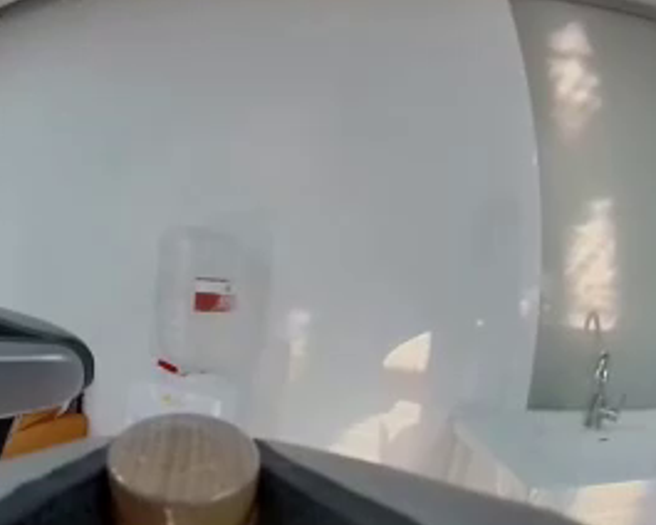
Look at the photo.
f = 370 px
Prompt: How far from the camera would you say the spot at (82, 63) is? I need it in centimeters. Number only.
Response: 142.5

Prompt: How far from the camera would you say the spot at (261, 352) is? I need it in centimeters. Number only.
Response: 134.1

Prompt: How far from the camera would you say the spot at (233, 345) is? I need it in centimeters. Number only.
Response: 122.1

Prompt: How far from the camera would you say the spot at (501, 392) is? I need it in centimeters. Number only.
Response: 133.7

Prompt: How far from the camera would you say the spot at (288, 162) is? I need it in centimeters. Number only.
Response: 138.6

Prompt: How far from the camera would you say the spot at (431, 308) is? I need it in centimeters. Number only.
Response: 135.7

